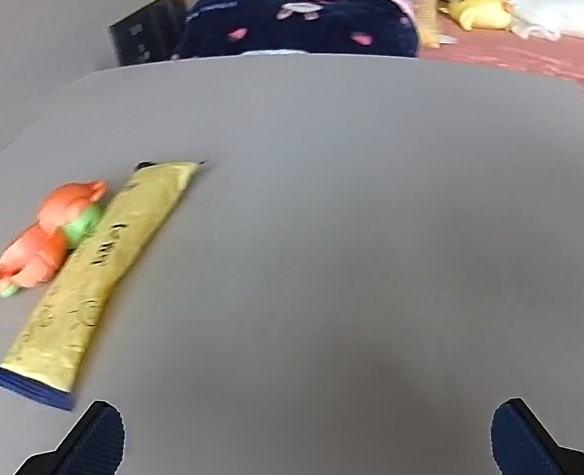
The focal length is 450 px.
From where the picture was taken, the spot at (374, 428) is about 14.0 centimetres away.
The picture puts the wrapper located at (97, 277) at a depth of 18.5 centimetres.
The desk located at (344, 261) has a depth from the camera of 19.8 centimetres.
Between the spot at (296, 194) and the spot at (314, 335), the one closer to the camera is the spot at (314, 335).
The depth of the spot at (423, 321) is 17.0 centimetres.
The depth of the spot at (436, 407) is 14.3 centimetres.
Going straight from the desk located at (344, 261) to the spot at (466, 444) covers 9.5 centimetres.
